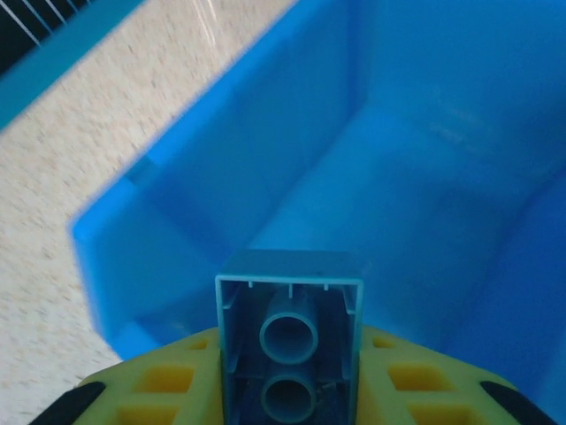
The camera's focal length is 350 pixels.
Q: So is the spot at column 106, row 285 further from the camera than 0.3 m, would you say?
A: No
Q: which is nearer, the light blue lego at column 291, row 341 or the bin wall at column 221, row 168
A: light blue lego
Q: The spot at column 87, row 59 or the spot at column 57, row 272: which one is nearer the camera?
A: spot at column 57, row 272
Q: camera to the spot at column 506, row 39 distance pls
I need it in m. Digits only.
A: 0.169
